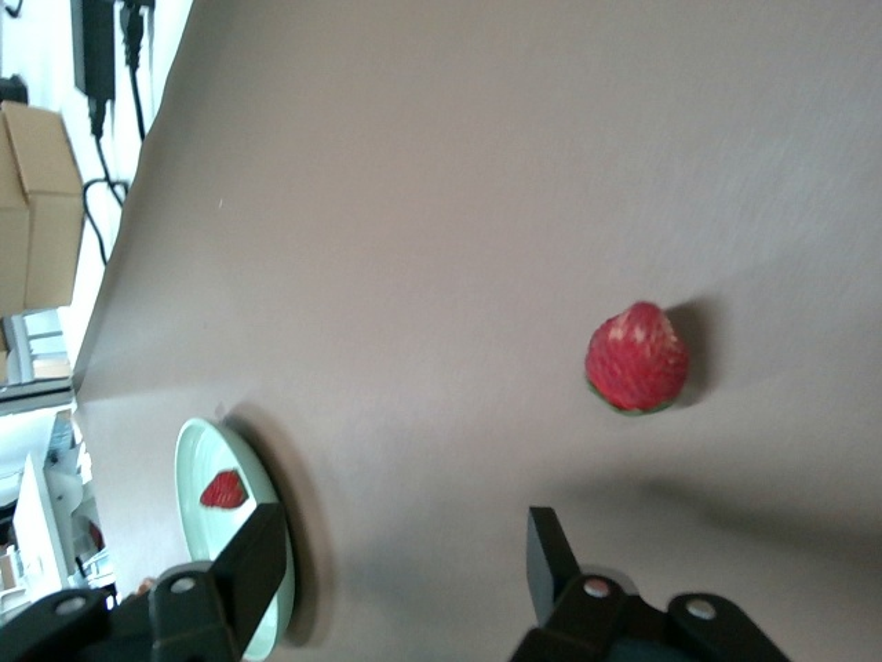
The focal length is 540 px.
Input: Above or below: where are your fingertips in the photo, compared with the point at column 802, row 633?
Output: Above
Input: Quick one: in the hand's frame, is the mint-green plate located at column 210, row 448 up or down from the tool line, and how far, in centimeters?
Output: Down by 7 centimeters
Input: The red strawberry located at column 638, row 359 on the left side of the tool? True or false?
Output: False
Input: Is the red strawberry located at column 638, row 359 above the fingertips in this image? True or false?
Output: True
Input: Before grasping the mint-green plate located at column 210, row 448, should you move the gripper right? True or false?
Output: False
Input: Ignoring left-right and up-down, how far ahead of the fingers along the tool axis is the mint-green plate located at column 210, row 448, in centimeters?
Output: ~29 centimeters
